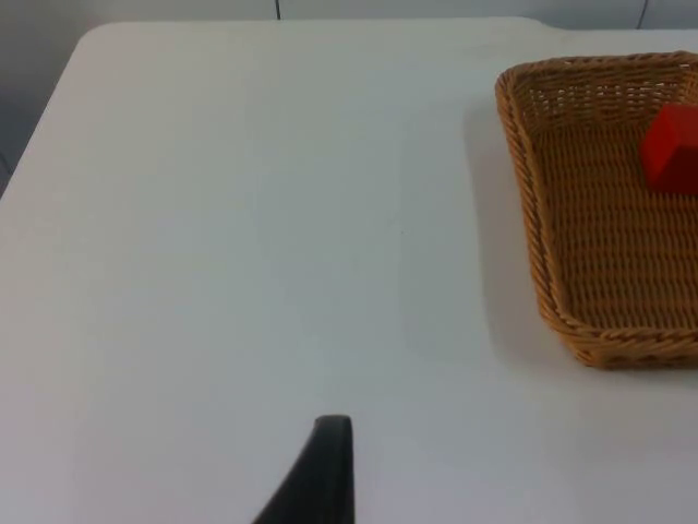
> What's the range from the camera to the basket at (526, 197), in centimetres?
Approx. 48.9 centimetres.
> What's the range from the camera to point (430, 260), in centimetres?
Approx. 52.4 centimetres.
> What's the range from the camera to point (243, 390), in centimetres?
Approx. 45.0 centimetres.
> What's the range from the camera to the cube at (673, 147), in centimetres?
Approx. 51.8 centimetres.
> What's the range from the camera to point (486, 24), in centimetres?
Approx. 75.3 centimetres.
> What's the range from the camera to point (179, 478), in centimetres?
Approx. 41.0 centimetres.
